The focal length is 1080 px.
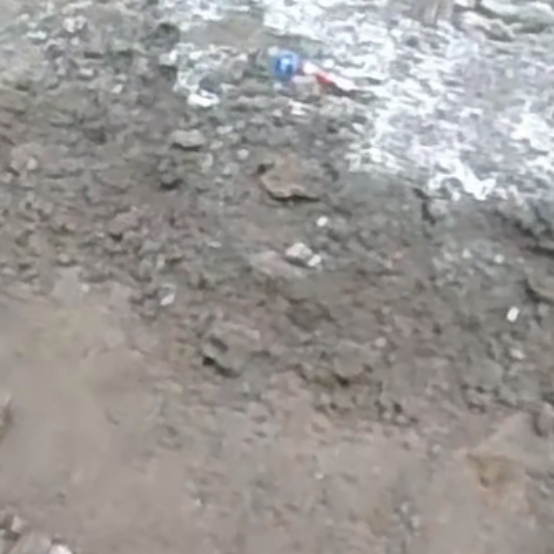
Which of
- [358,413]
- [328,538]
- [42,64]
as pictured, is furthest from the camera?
[42,64]

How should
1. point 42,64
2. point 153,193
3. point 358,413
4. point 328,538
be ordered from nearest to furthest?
point 328,538 < point 358,413 < point 153,193 < point 42,64

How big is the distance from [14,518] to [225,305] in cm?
56.3

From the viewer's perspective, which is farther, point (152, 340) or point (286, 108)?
point (286, 108)

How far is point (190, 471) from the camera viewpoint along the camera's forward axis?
1.82 m

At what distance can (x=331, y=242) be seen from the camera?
2026 millimetres

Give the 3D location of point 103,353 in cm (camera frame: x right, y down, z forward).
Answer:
(-32.3, 14.3, 199.7)

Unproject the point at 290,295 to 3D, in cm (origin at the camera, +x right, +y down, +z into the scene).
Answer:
(2.4, 3.4, 201.2)

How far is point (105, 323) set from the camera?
6.795ft

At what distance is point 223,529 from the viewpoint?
1.76 metres

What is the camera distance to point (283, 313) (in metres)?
2.01

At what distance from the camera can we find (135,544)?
5.601 feet

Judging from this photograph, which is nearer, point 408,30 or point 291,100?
point 291,100

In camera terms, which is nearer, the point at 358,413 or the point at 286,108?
the point at 358,413

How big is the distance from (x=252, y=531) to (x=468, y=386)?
516mm

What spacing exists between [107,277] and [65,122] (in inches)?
18.01

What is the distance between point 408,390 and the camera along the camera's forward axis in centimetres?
198.7

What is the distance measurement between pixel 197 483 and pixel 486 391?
57.9 centimetres

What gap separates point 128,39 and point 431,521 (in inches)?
56.71

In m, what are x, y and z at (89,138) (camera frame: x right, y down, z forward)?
(-0.414, -0.304, 2.354)

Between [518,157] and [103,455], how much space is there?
0.98 m

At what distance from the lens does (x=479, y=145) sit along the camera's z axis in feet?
7.07

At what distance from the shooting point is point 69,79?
8.511 ft
